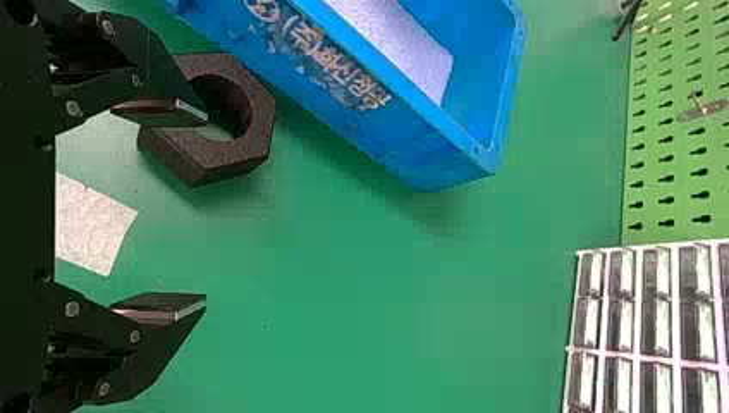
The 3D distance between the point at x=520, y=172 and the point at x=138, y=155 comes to 50 cm.
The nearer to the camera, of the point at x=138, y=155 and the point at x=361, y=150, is the point at x=138, y=155.
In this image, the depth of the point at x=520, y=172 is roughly 56 cm.
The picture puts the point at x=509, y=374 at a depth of 47 cm.
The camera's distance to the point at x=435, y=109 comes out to 32 cm.
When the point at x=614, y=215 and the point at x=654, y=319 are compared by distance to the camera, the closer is the point at x=654, y=319.
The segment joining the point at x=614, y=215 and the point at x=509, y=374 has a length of 45 cm.
